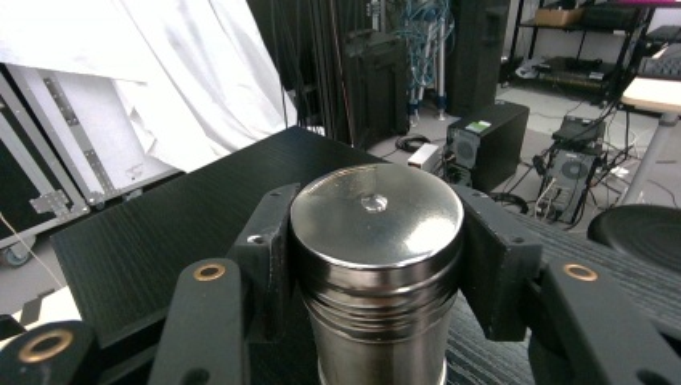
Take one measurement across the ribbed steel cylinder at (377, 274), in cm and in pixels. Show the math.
Real span ≈ 3.3 cm
Edge pixels: (299, 274), (456, 274)
Apparent span = 456 - 299 = 157 px
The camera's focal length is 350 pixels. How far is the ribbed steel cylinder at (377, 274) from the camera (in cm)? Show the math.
Distance = focal length · real span / apparent span = 350 · 3.3 / 157 = 7.4 cm
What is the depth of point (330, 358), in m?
0.08
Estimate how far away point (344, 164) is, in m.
0.27
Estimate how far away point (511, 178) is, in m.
1.79
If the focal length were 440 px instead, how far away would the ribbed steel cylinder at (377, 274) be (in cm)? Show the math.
Distance = focal length · real span / apparent span = 440 · 3.3 / 157 = 9.2 cm
